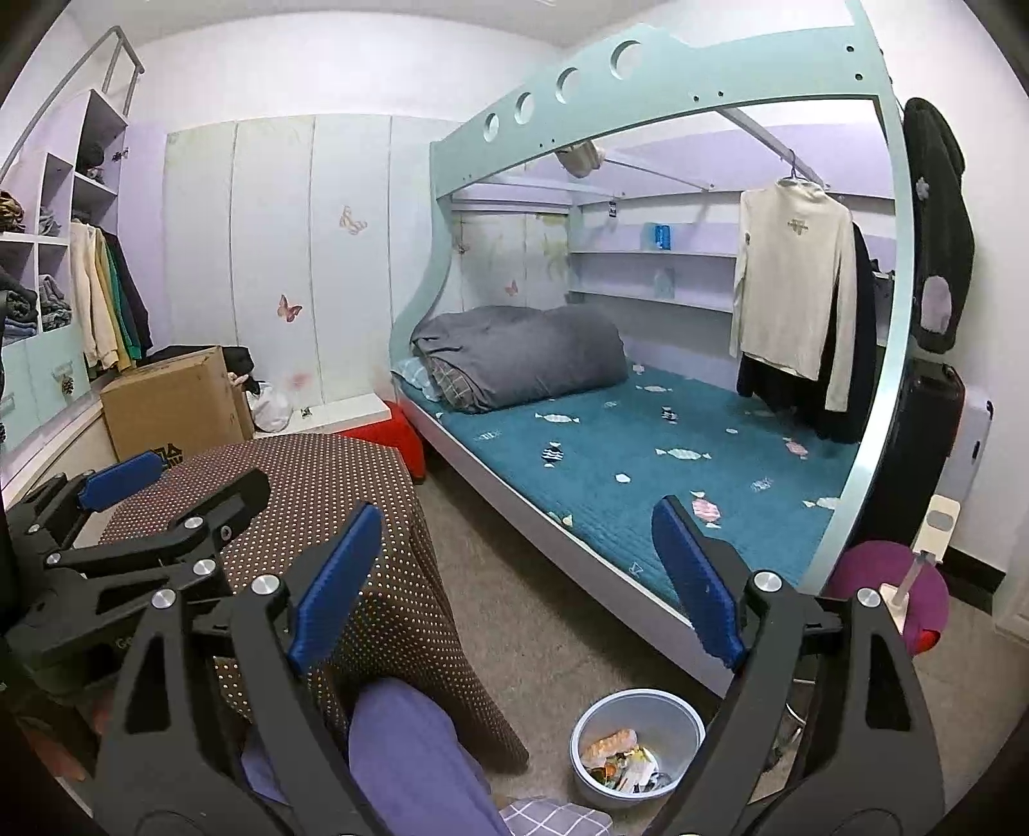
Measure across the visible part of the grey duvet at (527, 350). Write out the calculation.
Actual size ≈ 86.4 cm
Opposite edges: (429, 369), (618, 334)
Apparent size = sqrt((618 - 429)^2 + (369 - 334)^2) = 192 px
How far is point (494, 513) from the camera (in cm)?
160.7
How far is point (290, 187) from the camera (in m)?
1.433
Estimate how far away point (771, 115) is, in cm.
108.7
